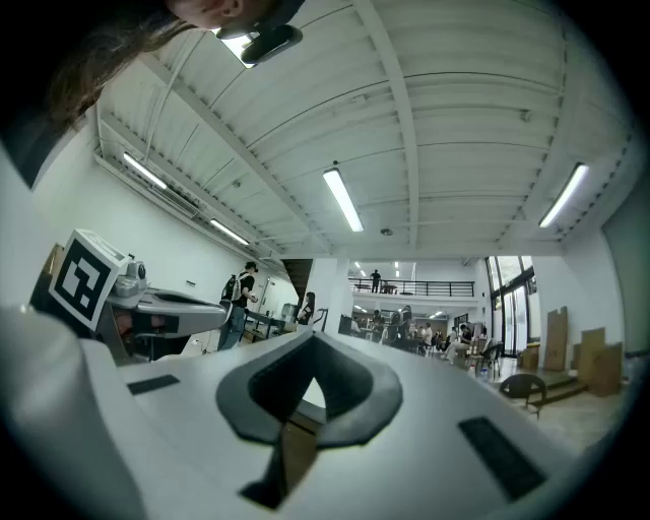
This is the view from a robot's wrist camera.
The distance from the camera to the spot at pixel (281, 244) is 4.16 metres.
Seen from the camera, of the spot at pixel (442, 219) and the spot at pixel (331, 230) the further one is the spot at pixel (331, 230).
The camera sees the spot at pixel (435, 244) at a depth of 2.55 metres.
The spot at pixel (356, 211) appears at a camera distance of 1.98 metres.
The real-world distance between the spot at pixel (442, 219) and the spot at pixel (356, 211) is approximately 1.44 metres.
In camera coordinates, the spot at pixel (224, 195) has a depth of 2.59 metres.
